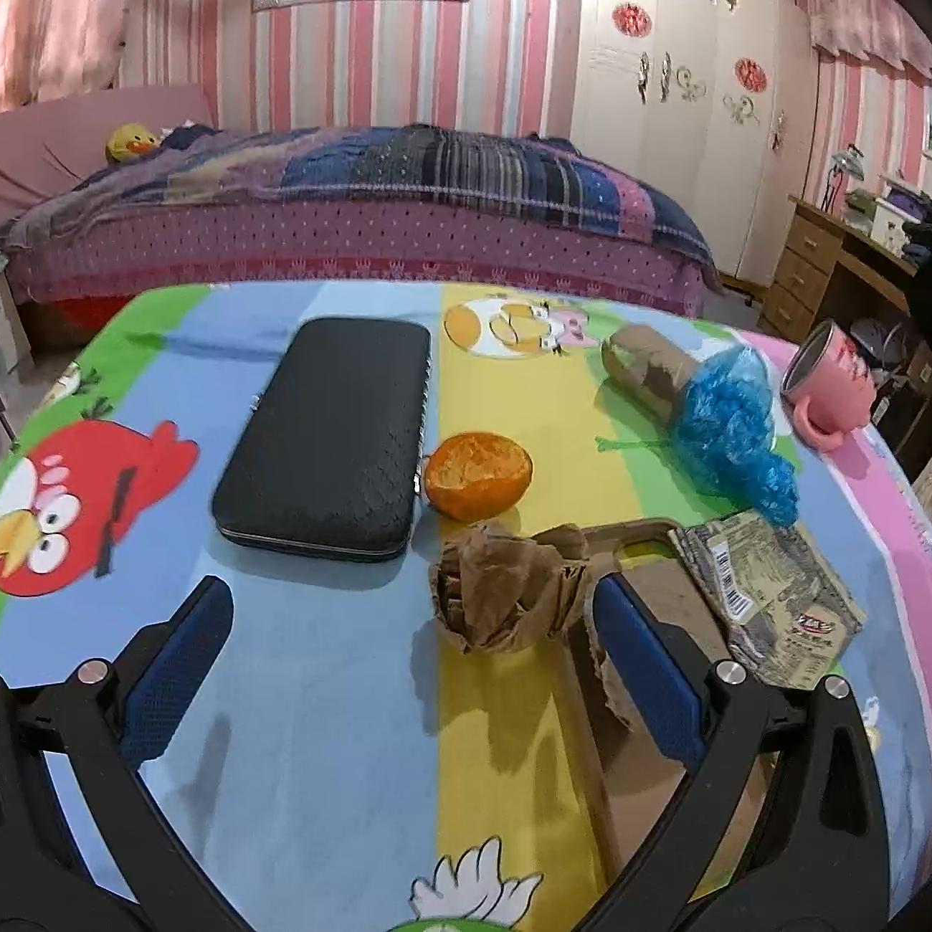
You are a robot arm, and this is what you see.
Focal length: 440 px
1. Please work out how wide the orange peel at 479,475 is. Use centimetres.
4.3 centimetres.
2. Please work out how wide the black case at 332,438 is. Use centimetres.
8.0 centimetres.
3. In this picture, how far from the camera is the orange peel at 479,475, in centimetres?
16.6 centimetres.
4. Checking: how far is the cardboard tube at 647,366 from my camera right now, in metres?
0.214 metres.
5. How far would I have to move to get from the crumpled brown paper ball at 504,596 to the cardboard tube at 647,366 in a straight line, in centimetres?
16.8 centimetres.
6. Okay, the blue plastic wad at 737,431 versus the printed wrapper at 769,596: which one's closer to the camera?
The printed wrapper.
